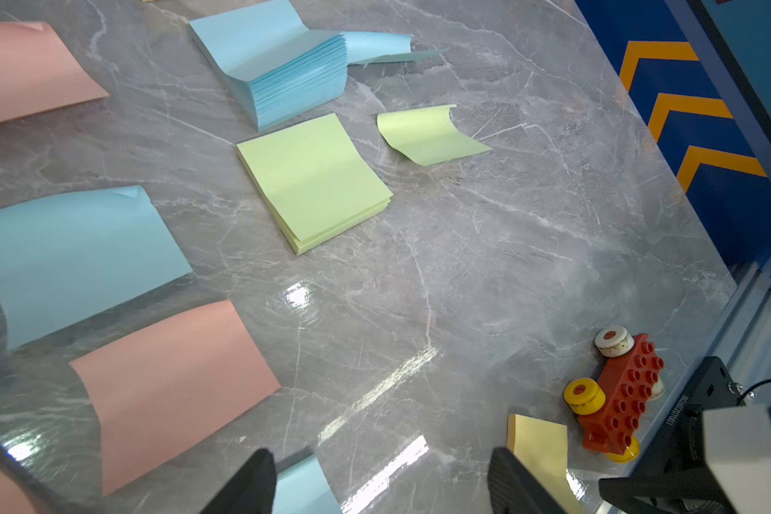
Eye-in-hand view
Input: What's the left-right separation from the fingertips to the loose pink page at pixel 172,390?
Output: 11.2 cm to the left to line up with the loose pink page at pixel 172,390.
Input: Forward gap along the approach axis between gripper tips and the loose pink page at pixel 172,390?
Output: That'd be 6.6 cm.
